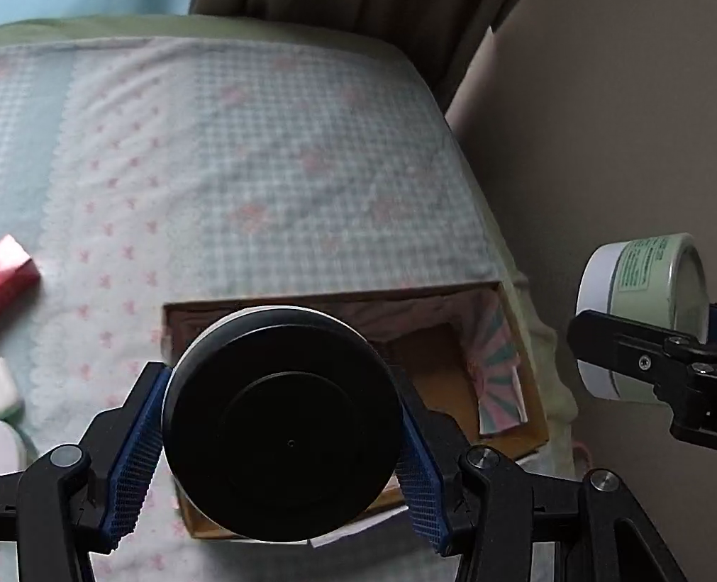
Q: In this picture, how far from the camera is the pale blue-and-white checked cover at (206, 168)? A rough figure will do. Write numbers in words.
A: nineteen inches
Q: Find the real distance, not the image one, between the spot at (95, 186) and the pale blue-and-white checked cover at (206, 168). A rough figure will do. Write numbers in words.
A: five inches
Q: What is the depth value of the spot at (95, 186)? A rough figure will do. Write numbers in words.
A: sixteen inches
